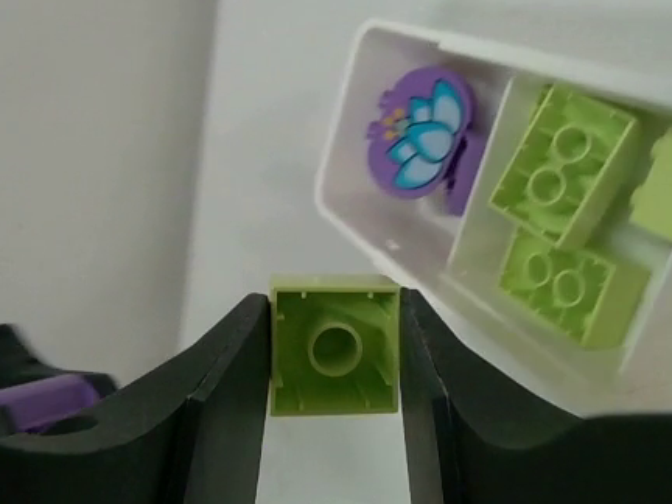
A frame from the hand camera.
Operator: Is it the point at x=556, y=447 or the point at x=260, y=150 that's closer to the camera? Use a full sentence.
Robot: Weighing the point at x=556, y=447 against the point at x=260, y=150 for camera distance, the nearer is the point at x=556, y=447.
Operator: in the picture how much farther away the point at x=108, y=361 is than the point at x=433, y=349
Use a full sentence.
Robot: How much farther the point at x=108, y=361 is than the point at x=433, y=349 from the camera: 0.632 m.
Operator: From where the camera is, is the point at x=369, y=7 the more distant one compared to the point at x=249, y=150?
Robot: No
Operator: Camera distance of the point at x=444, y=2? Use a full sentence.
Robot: The camera's distance to the point at x=444, y=2 comes out to 0.329 m.
